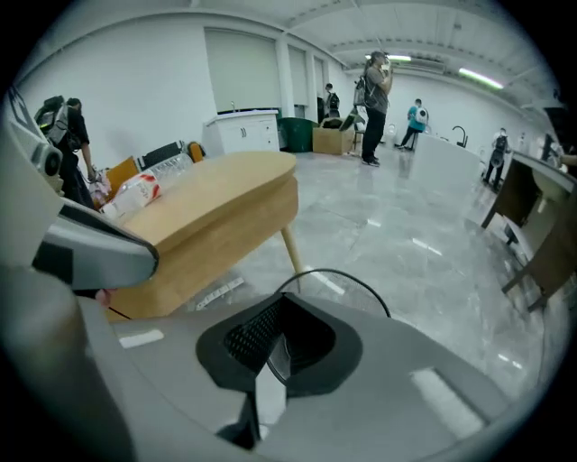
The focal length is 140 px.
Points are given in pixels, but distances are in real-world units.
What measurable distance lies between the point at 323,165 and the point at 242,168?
170.0 cm

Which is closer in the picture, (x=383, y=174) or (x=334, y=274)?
(x=334, y=274)

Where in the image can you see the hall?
(378, 98)

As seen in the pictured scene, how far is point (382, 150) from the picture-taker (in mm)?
2691

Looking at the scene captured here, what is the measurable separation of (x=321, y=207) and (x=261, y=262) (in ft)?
1.869

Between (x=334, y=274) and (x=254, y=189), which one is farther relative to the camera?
(x=334, y=274)

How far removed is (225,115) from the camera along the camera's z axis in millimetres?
1301

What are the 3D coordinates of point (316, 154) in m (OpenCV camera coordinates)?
(0.557, -1.308, 2.266)

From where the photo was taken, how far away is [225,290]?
1.712 feet

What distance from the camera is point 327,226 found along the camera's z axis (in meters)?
0.784

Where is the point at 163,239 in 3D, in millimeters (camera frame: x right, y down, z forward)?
(-132, 13, 119)

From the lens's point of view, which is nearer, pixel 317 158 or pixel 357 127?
pixel 317 158

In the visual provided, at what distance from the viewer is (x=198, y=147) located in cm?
115.1

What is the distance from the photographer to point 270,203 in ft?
0.796

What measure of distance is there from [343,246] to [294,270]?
0.912 feet

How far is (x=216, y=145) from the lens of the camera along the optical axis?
1.582 metres

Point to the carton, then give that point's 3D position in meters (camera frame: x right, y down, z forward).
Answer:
(328, 141), at (0.753, -1.520, 2.125)

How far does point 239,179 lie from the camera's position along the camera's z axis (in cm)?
22.5

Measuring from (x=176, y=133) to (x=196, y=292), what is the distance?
2209mm
